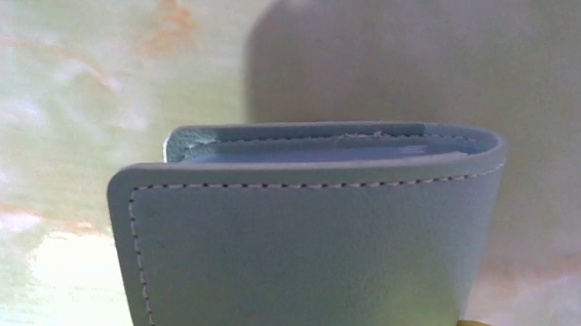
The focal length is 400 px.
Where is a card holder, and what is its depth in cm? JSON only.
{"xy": [308, 289], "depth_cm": 6.6}
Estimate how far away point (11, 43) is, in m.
0.084
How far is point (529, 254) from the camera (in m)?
0.108
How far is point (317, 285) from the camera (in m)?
0.066
